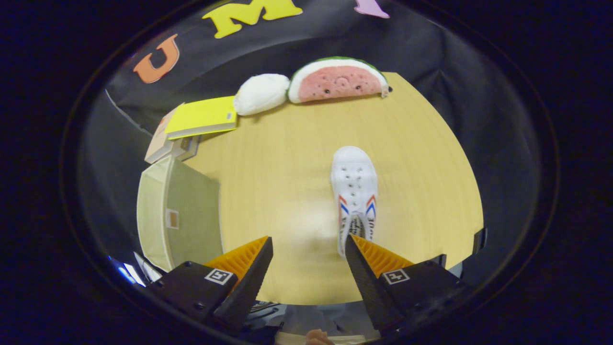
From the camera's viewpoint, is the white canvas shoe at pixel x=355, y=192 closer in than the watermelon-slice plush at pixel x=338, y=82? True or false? True.
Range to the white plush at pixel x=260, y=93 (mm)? 357 millimeters.
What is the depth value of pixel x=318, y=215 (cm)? 27.7 centimeters.
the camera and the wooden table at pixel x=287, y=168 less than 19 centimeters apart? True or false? False.
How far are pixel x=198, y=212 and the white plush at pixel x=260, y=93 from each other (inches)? 15.0 inches.
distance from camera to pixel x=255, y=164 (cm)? 35.8 centimeters.
